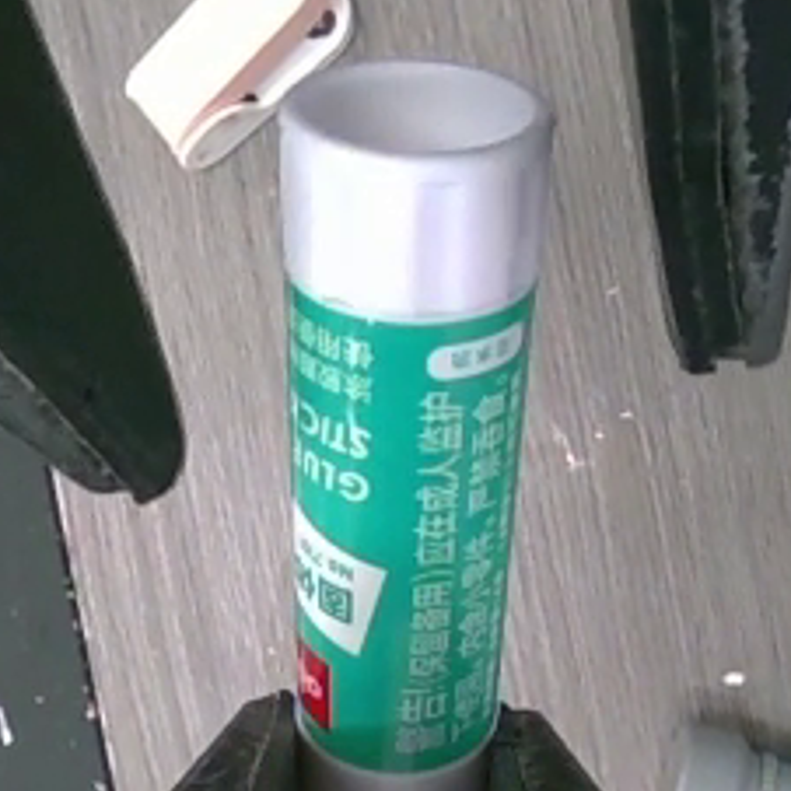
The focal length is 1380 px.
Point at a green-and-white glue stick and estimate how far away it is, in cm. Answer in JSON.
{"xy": [411, 155], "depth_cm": 9.1}
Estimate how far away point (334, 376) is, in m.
0.103
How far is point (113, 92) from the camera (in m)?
0.401
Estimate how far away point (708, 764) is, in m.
0.363
